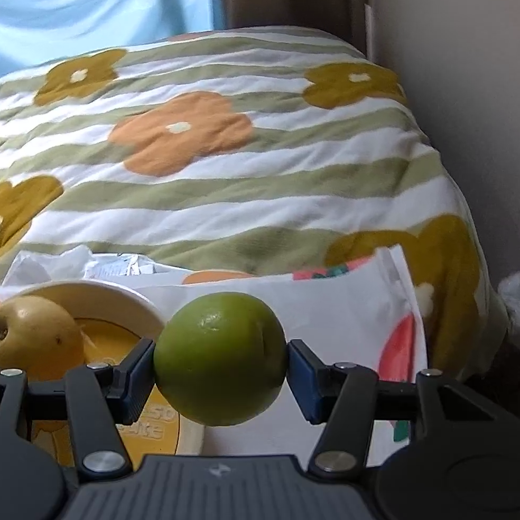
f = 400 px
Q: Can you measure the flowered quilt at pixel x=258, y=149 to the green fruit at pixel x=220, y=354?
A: 628 millimeters
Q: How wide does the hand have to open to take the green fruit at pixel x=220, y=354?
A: 43 millimeters
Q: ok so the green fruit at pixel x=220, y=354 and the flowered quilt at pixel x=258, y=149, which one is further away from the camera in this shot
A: The flowered quilt
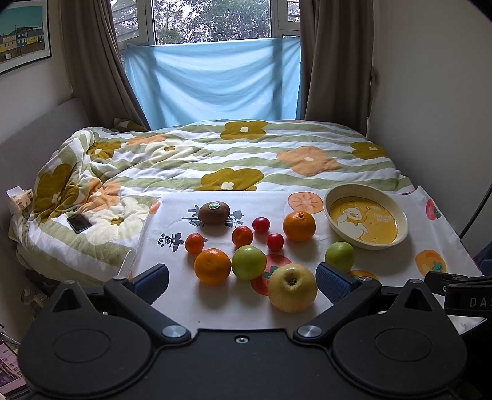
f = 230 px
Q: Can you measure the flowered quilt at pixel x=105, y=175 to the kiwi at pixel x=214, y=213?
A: 869 millimeters
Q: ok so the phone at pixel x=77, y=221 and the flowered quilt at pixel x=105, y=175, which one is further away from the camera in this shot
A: The flowered quilt
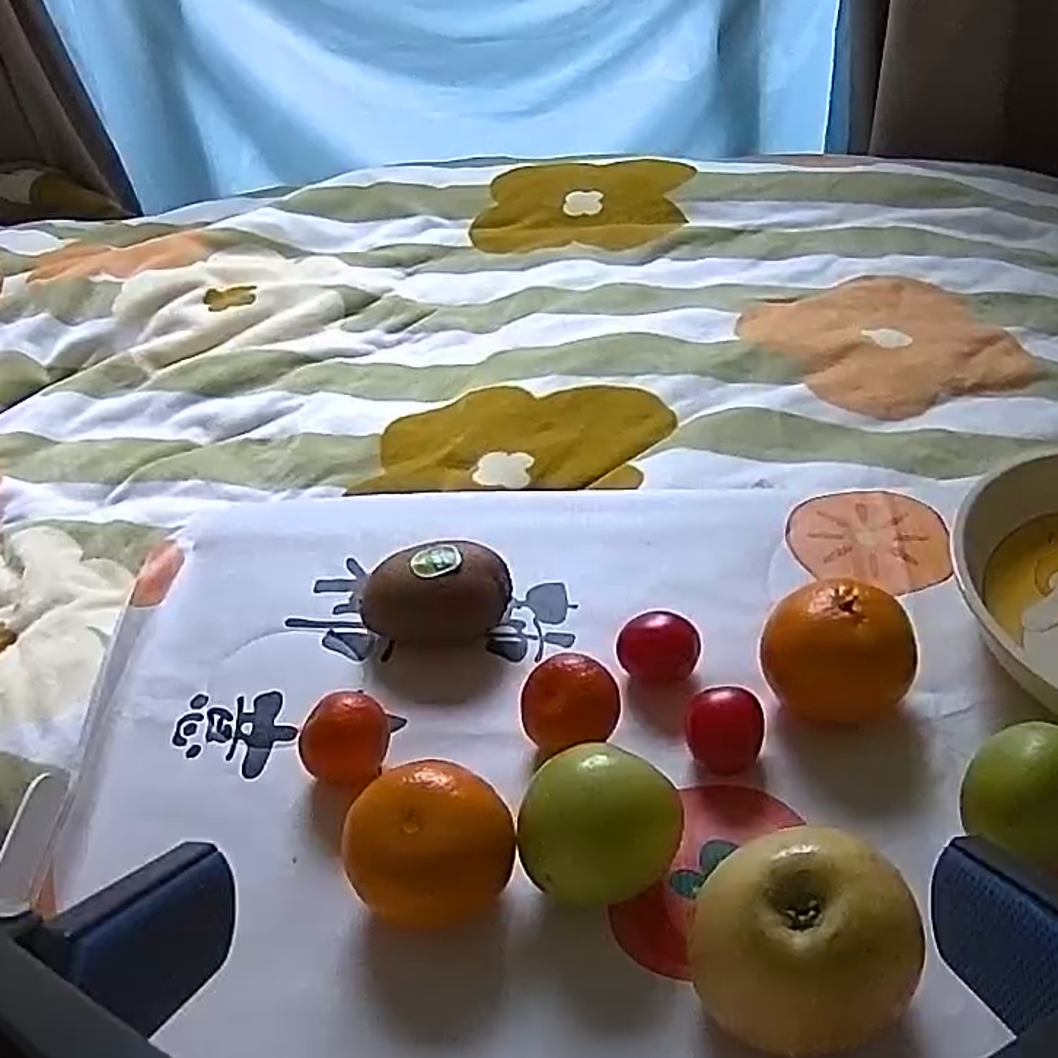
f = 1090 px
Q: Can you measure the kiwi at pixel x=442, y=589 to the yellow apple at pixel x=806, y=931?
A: 223 millimeters
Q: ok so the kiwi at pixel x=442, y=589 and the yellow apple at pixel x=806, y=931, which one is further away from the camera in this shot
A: The kiwi
